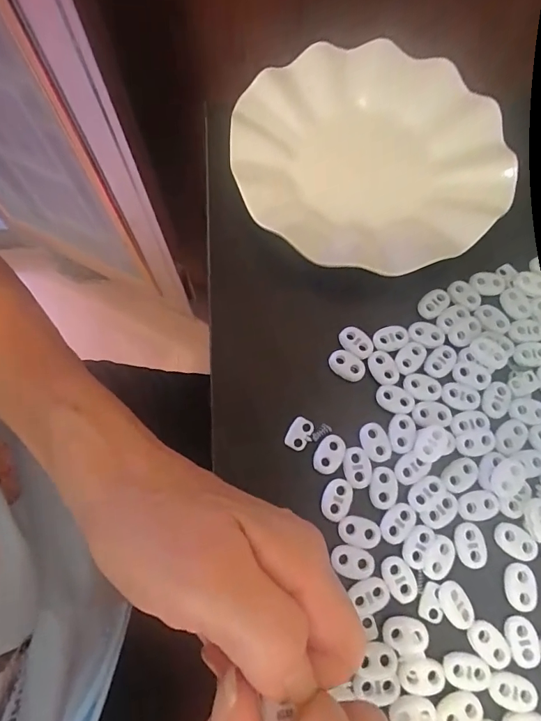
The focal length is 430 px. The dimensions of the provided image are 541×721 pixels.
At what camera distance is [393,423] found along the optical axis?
250 mm

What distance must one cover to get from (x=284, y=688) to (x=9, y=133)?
2.635ft

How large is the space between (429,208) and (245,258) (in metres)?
0.135

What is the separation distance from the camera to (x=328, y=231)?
11.30 inches

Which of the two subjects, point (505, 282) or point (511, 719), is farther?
point (505, 282)

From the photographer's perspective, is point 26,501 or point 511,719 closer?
point 511,719

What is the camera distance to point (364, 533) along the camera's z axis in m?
0.231

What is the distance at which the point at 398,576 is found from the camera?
224mm

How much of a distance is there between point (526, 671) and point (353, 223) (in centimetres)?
27.3

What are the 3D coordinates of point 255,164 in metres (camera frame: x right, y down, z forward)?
(-0.010, -0.136, 0.297)

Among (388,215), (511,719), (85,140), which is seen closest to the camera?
(511,719)

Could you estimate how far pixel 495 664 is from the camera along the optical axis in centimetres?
21.3

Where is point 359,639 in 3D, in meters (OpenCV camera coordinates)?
(0.030, 0.093, 0.142)

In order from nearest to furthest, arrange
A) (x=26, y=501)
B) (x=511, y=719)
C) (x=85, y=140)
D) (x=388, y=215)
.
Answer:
(x=511, y=719), (x=26, y=501), (x=388, y=215), (x=85, y=140)

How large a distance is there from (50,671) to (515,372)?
1.094ft

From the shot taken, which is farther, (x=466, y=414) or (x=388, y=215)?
(x=388, y=215)

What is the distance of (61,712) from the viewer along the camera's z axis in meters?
0.264

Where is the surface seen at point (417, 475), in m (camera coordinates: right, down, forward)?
(0.082, 0.065, 0.240)

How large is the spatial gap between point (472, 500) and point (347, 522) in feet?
0.233

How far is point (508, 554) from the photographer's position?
23.1 cm

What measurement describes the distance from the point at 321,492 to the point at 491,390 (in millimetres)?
119

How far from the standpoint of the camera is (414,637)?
21.5 cm

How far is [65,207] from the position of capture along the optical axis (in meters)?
0.800
